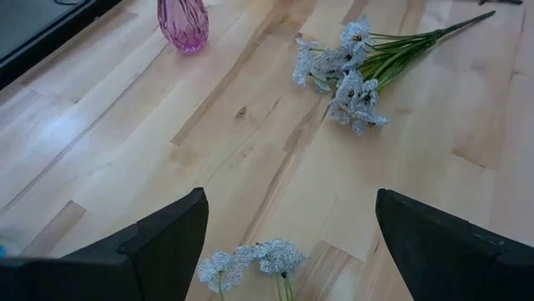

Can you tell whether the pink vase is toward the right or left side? left
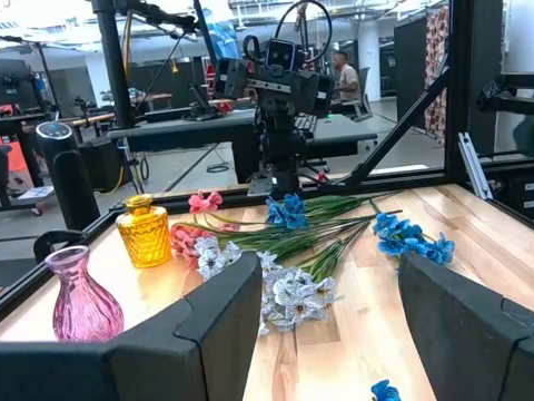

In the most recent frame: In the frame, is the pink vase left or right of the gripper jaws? left
